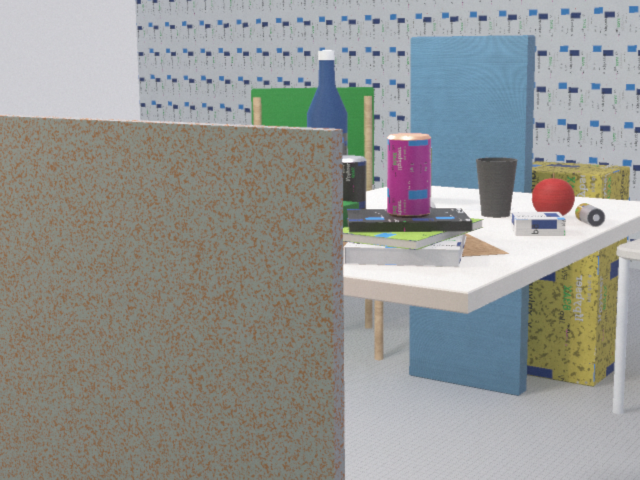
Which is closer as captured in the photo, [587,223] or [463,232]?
[463,232]

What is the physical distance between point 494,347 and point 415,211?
1.537m

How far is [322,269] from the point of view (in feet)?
3.490

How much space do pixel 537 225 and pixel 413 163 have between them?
285 millimetres

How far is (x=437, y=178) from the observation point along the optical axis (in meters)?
3.044

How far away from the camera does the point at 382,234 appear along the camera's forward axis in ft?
5.033

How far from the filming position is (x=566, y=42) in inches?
186.48

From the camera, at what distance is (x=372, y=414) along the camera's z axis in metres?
2.879

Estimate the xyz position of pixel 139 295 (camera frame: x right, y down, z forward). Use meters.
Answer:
(-0.209, 0.064, 1.216)

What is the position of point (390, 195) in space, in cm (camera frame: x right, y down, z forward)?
(10.6, -6.7, 158.8)

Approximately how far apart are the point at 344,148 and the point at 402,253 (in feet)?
1.635

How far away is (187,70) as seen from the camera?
652.1cm

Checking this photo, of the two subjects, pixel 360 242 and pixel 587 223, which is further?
pixel 587 223

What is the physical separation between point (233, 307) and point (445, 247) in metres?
0.458

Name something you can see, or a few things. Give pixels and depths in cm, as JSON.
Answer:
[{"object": "can", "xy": [409, 175], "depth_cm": 156.4}, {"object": "book", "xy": [398, 224], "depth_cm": 154.9}]

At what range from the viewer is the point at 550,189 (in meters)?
1.867

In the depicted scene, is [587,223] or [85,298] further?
[587,223]

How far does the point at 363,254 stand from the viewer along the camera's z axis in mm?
1514
